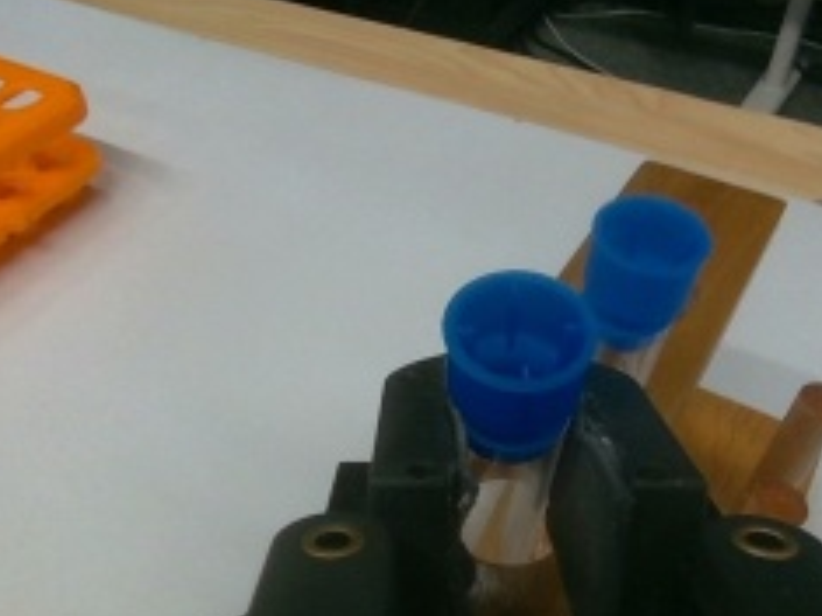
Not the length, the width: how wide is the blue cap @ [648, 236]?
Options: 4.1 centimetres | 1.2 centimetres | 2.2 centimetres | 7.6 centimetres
1.2 centimetres
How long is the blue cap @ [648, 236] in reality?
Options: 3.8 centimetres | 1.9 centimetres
1.9 centimetres
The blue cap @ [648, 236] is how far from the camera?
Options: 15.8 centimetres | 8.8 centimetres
8.8 centimetres
